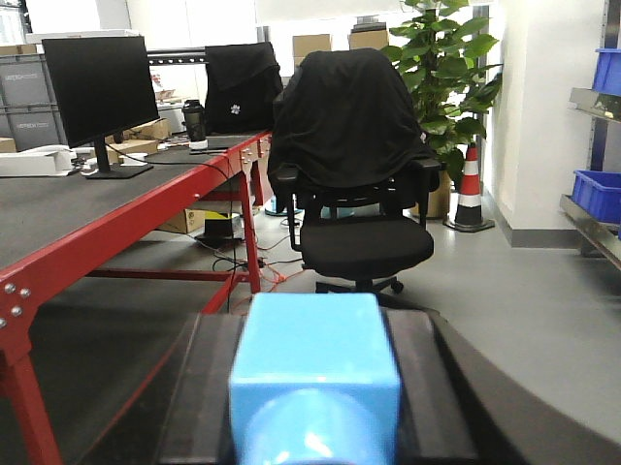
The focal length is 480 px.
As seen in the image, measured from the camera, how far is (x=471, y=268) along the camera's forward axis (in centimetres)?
246.9

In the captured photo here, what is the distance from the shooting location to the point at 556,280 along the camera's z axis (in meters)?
2.277

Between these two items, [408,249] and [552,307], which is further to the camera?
[552,307]

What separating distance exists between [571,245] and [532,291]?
0.552 meters

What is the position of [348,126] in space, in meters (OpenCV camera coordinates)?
(0.167, -0.382, 2.045)

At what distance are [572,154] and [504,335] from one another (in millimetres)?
1087

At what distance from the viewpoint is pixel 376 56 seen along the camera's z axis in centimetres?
203.5

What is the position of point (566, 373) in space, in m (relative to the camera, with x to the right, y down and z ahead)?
(0.876, 0.539, 1.659)

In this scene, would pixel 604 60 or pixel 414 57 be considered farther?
pixel 414 57

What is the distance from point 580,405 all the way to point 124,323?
177.8 centimetres

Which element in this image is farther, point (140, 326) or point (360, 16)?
point (360, 16)

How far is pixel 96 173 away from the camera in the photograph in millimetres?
1733

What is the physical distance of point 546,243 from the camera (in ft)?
8.540

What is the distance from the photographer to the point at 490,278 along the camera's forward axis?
7.715 ft

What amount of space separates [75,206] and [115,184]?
241 mm

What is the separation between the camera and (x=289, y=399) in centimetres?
7.6

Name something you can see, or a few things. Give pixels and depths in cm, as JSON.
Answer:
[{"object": "light blue block", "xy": [312, 359], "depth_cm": 8.2}, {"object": "conveyor", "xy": [49, 207], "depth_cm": 136.2}, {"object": "traffic cone", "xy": [468, 189], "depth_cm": 293.6}]

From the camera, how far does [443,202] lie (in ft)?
10.425
